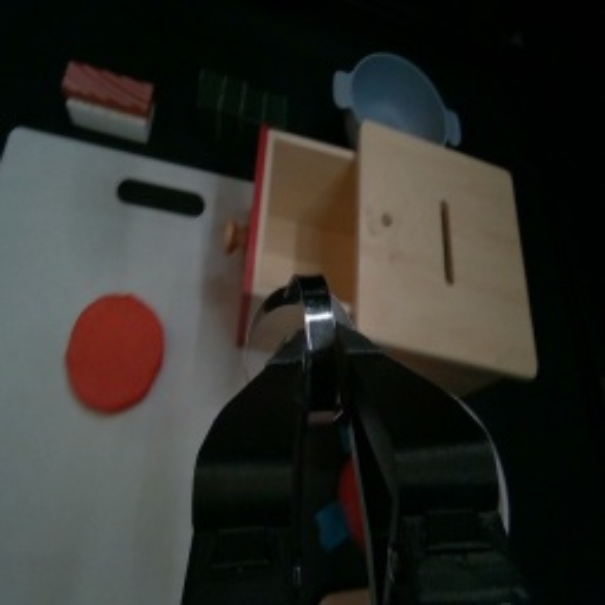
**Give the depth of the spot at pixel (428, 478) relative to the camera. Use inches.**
2.8 inches.

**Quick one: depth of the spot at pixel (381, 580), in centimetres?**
9.8 centimetres.

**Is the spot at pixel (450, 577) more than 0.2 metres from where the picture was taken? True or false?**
False.

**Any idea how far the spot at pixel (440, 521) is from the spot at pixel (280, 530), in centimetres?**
3.1 centimetres.

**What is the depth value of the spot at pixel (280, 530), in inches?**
2.8 inches.

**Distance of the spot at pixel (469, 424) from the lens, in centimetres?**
7.7 centimetres.

